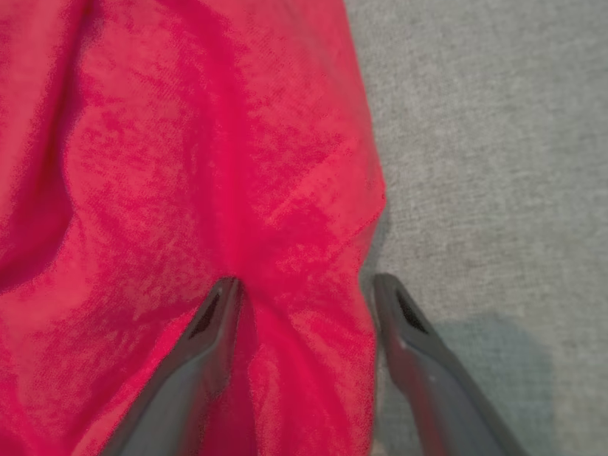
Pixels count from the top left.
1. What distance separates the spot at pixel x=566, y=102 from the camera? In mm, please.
about 99 mm
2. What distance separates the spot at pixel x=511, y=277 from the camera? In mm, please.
about 86 mm
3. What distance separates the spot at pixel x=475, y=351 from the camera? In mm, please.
about 82 mm
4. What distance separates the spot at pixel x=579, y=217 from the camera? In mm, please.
about 86 mm
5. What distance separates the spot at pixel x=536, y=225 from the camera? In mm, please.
about 88 mm
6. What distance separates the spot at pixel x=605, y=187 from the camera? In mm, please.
about 87 mm
